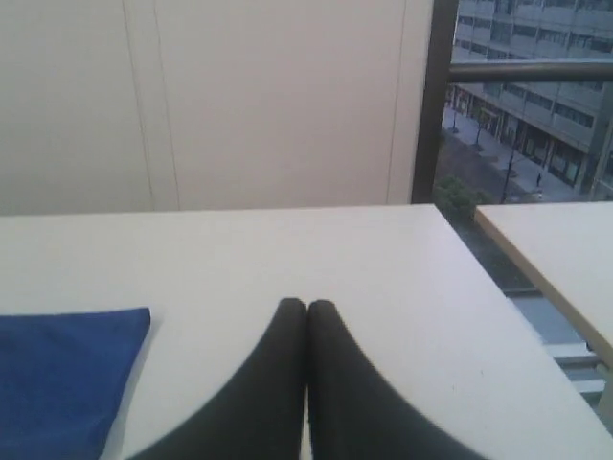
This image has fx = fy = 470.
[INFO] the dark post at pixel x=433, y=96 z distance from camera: 37 inches
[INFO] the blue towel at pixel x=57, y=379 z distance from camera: 17 inches
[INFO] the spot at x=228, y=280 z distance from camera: 23 inches
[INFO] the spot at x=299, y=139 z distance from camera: 38 inches
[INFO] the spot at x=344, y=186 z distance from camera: 40 inches
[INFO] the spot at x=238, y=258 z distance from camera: 25 inches
